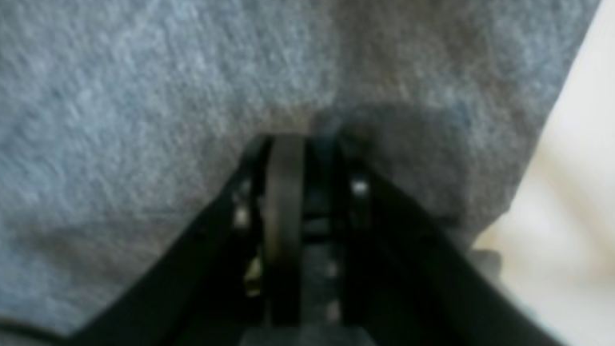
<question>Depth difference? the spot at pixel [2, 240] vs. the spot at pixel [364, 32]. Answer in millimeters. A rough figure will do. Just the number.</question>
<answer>20</answer>
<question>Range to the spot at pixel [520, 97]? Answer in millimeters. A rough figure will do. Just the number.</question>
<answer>109</answer>
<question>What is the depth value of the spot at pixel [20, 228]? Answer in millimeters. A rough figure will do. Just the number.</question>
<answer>123</answer>
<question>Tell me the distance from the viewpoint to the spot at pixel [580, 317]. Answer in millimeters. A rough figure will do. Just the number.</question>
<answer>126</answer>
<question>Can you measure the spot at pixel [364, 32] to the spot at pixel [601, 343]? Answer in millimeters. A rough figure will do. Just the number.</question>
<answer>115</answer>
